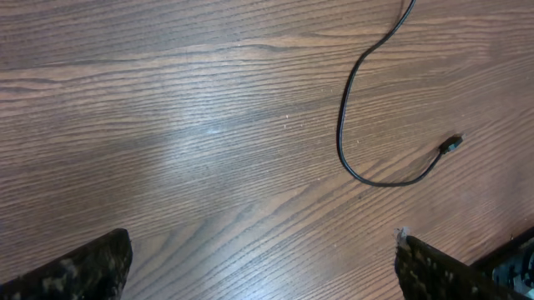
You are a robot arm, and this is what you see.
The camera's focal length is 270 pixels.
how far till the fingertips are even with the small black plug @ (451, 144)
0.273 meters or so.
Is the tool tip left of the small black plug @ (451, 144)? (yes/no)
Yes.
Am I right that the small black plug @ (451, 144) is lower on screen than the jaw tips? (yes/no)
No.
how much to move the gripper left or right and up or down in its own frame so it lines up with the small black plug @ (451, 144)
It's 0.258 meters to the right and 0.087 meters down in the gripper's frame.
